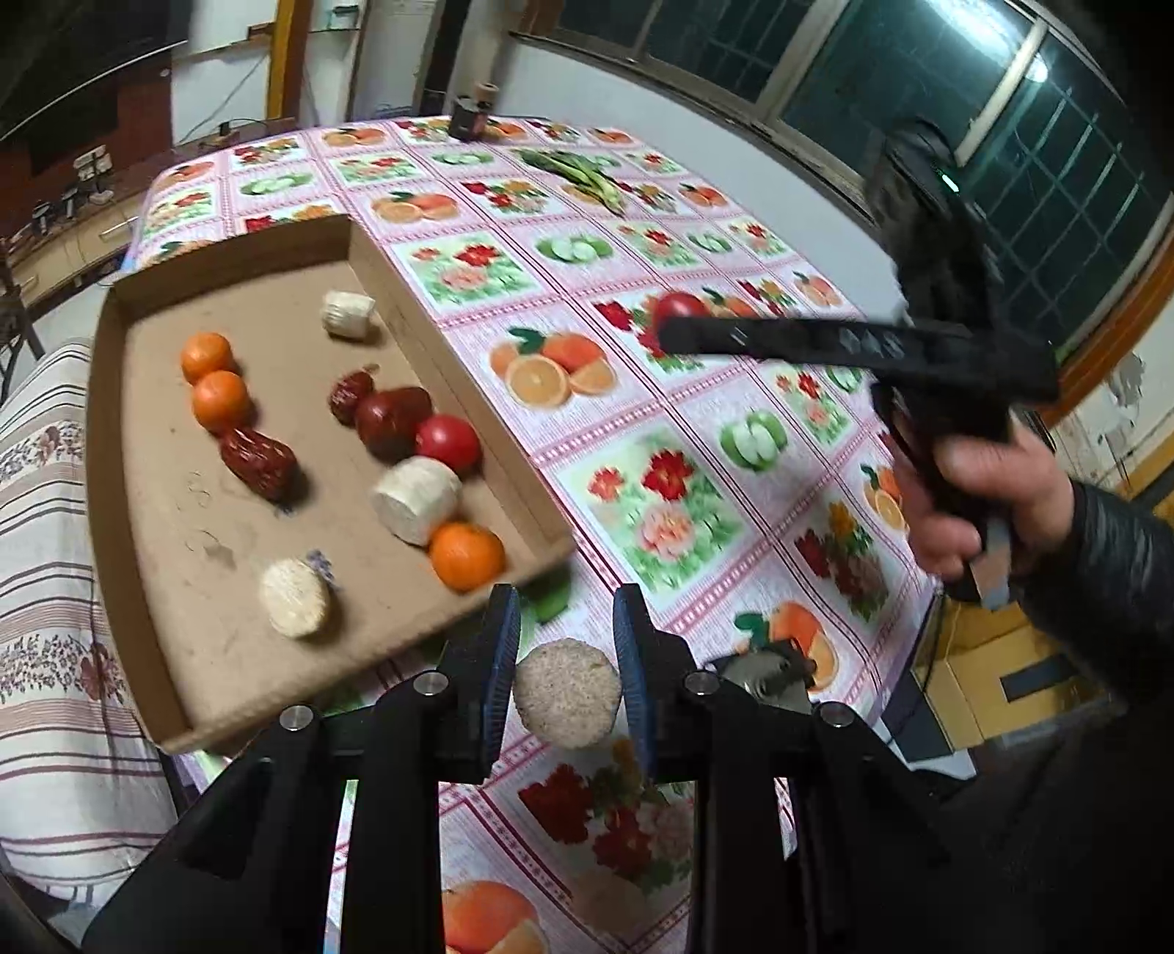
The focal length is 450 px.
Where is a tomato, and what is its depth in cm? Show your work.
Pixel: (446, 444)
Endpoints: (419, 425), (482, 459)
Size in pixels = √((482 − 419)² + (459 − 425)²) = 72 px
Actual size ≈ 3.7 cm
Distance = focal length × actual size ÷ size in pixels = 450 × 3.7 ÷ 72 = 23.1 cm
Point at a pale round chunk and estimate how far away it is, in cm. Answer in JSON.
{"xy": [566, 693], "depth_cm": 10.2}
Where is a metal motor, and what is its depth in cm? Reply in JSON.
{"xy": [768, 674], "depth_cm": 17.0}
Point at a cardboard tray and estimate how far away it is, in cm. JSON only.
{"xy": [440, 352], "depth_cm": 24.6}
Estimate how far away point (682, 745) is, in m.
0.066
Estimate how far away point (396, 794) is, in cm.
5.1
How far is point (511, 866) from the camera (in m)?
0.143
